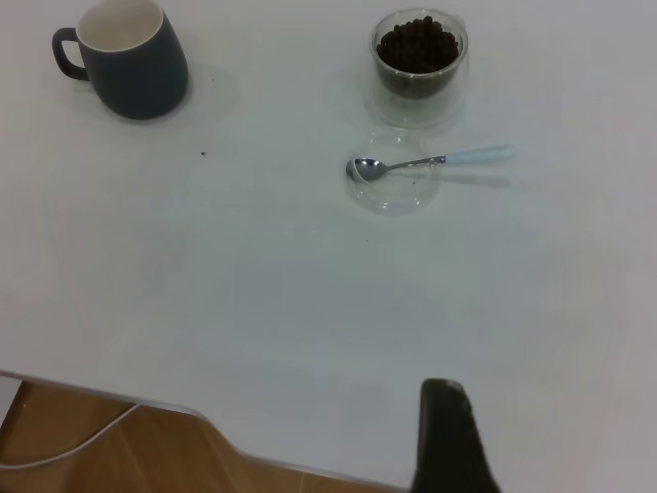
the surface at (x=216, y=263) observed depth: 55 cm.
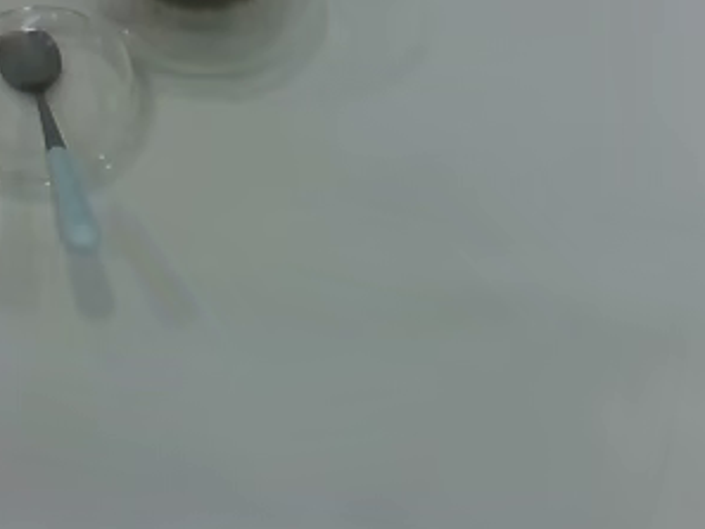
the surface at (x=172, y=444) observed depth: 51 cm.
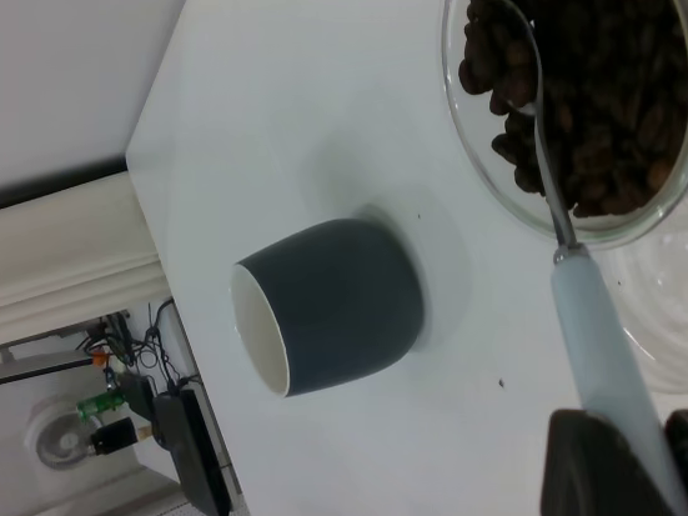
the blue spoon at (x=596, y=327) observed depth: 14 cm.
